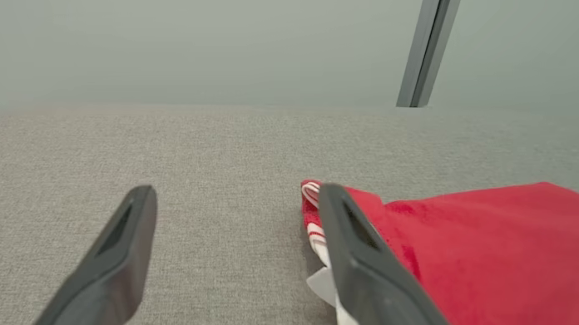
Q: Which lies at the greater depth: point (440, 37) or point (310, 323)? Reply in plain English.
A: Out of point (440, 37) and point (310, 323), the one further from the camera is point (440, 37).
Q: Let me check the distance from point (218, 154) to point (341, 254). Measure in cm. Reply in plain English.
A: As the crow flies, point (218, 154) to point (341, 254) is 28.4 centimeters.
Q: Please verify whether the lens is less than 4.5 centimeters from point (126, 284). (yes/no)
A: No.
Q: Point (158, 81): more than 130 centimeters from the lens or not? (yes/no)
A: No.
Q: Guess how far point (184, 244) is from the lens. Measure in cm. Reply in plain English.
A: The depth of point (184, 244) is 26.0 centimeters.
